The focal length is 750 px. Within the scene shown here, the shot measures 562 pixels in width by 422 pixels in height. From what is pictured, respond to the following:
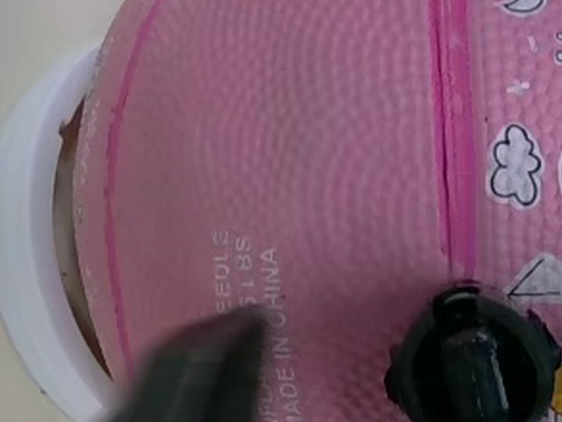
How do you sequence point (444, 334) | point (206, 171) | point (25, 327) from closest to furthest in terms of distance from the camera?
point (444, 334) → point (206, 171) → point (25, 327)

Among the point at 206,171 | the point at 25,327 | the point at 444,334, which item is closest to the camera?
the point at 444,334

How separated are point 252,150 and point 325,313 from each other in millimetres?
26

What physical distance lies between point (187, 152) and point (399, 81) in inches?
1.37

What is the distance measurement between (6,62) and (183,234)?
113mm

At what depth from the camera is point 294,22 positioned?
0.112 meters

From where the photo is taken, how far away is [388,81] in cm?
10.3

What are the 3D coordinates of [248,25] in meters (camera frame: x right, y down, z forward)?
(-0.004, -0.027, 0.116)

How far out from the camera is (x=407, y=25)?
10.4 cm

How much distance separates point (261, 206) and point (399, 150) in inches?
0.85

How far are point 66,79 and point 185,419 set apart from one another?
0.156m

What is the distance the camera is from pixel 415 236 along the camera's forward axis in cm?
10.0

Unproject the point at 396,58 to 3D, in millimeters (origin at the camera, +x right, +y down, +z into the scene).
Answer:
(16, -21, 104)

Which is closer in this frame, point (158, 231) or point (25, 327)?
point (158, 231)

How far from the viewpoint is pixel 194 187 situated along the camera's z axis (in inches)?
4.55

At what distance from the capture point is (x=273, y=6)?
0.115 metres

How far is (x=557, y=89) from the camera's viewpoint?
0.329 feet

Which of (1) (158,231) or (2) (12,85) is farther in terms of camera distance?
(2) (12,85)

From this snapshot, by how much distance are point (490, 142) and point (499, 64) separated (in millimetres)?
11

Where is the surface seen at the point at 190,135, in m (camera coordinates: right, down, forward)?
(-0.013, -0.011, 0.117)

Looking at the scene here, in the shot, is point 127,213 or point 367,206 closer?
point 367,206

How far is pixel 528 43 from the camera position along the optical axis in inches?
4.01

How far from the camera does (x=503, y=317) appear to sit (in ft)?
0.297
